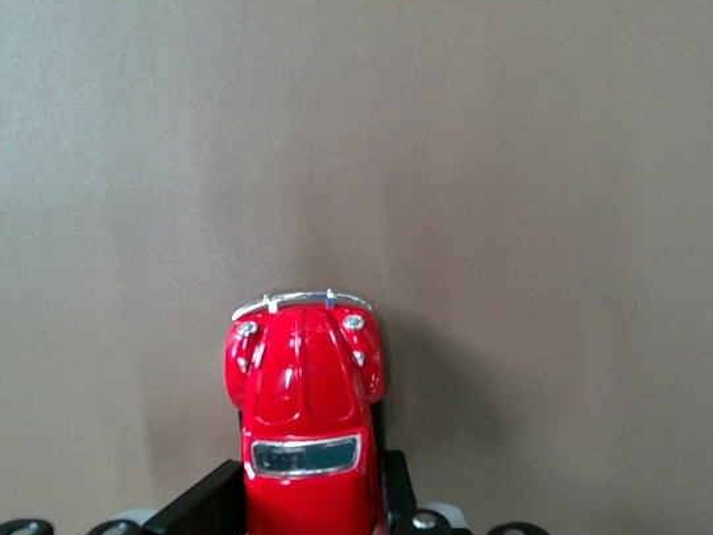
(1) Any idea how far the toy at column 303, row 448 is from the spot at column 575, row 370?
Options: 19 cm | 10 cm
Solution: 10 cm
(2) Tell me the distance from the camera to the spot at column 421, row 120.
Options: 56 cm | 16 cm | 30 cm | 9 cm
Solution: 16 cm
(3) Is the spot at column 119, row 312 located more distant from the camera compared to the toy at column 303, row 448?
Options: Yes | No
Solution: Yes
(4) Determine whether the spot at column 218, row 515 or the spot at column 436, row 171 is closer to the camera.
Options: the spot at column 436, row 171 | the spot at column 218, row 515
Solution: the spot at column 218, row 515
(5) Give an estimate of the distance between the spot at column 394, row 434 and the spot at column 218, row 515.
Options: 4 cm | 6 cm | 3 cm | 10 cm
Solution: 6 cm
